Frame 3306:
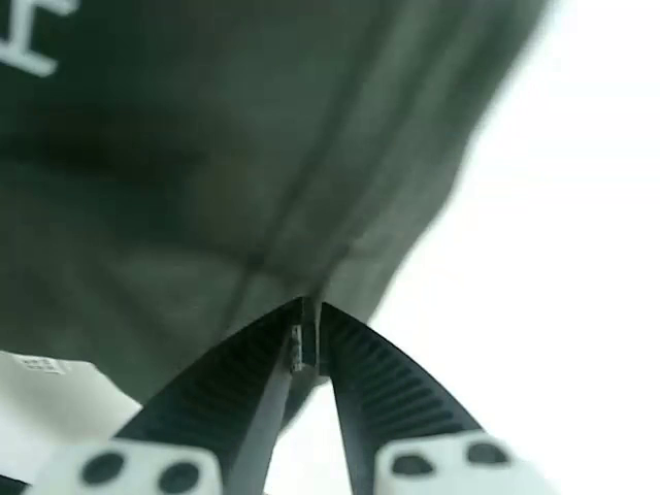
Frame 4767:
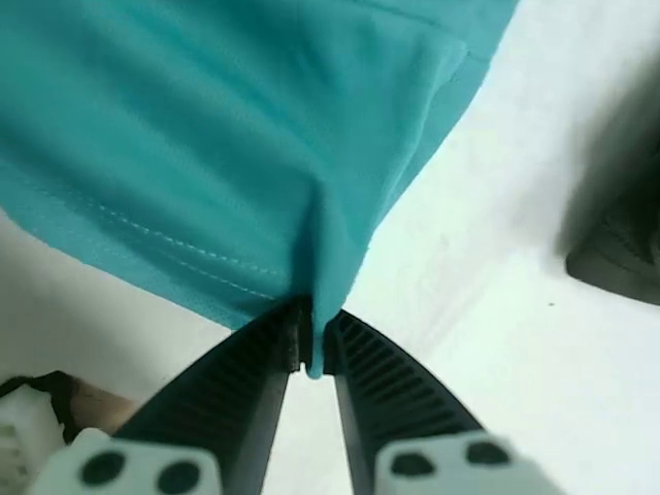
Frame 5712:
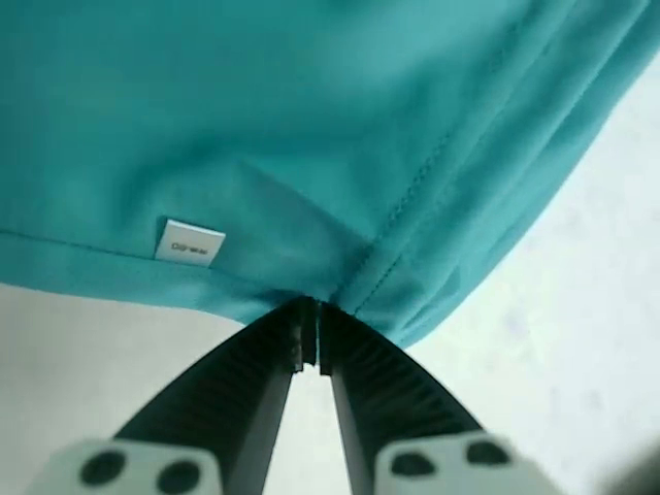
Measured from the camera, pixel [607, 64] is 12 cm away.
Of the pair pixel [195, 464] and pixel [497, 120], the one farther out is pixel [497, 120].
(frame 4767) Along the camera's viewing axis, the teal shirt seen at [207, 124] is 12 cm out.
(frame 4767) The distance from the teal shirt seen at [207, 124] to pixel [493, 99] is 8 cm.
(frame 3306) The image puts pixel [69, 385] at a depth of 20 cm.
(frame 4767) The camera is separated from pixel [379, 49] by 12 cm.
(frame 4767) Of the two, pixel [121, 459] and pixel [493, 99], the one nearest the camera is pixel [121, 459].
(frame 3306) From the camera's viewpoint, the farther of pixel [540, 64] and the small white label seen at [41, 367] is the small white label seen at [41, 367].
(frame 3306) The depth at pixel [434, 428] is 9 cm.
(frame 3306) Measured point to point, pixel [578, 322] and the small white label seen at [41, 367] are 21 cm apart.
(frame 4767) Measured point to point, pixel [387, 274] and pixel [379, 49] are 6 cm apart.
